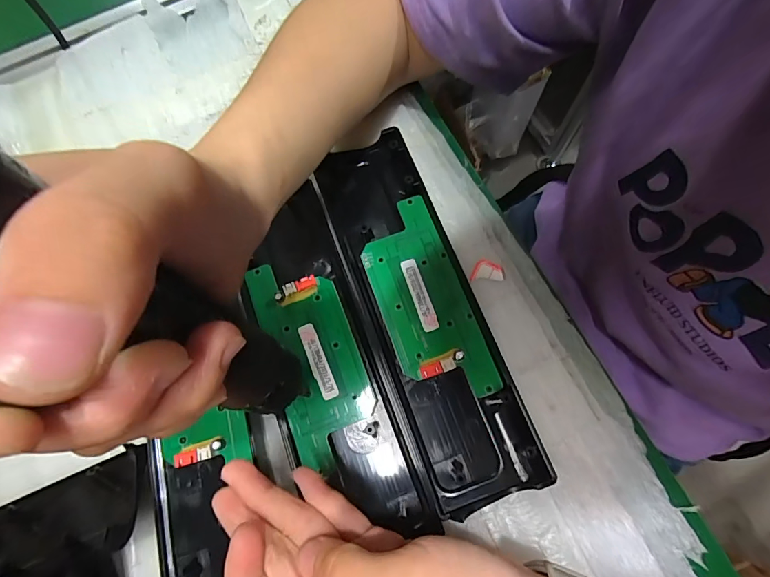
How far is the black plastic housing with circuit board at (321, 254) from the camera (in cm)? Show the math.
Edges: (307, 179), (420, 536)
Actual span ≈ 23.5 cm
Span in the image = √((420 − 307)² + (536 − 179)²) = 374 px
Focal length ≈ 390 px
Distance = focal length × actual span / span in the image = 390 × 23.5 / 374 = 24.5 cm
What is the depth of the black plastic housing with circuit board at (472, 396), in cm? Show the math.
Edges: (314, 173), (468, 516)
Actual span ≈ 24.5 cm
Span in the image = √((468 − 314)² + (516 − 173)²) = 376 px
Distance = focal length × actual span / span in the image = 390 × 24.5 / 376 = 25.4 cm
